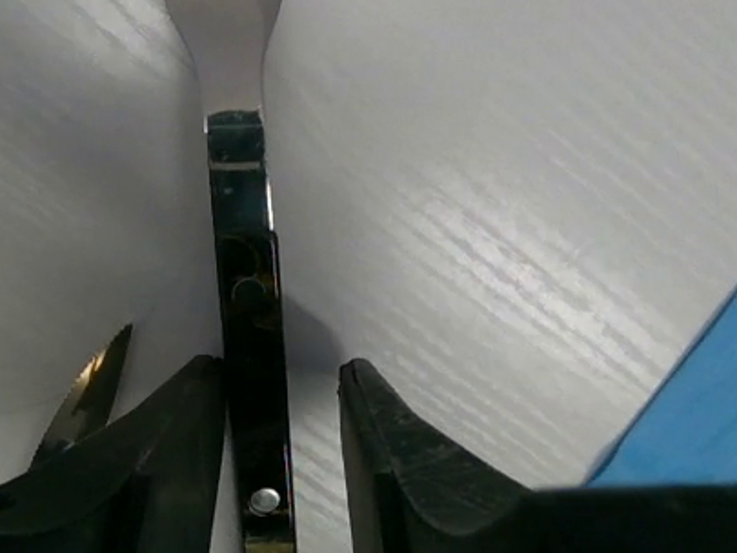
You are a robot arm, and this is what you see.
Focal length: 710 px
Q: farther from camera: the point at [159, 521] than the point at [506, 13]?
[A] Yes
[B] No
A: B
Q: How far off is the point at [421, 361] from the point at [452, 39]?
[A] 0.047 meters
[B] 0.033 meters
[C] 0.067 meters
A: C
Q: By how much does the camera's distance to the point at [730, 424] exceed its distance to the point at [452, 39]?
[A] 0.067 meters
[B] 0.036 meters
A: B
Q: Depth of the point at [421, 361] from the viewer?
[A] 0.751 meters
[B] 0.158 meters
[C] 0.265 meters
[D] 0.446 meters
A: B
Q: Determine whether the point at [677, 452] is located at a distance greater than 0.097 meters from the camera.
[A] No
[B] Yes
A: B
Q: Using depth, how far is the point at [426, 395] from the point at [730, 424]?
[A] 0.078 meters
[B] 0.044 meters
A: A
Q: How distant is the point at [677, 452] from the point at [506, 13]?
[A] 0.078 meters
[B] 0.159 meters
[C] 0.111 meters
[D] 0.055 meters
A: C
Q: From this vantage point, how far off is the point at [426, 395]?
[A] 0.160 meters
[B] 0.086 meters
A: A
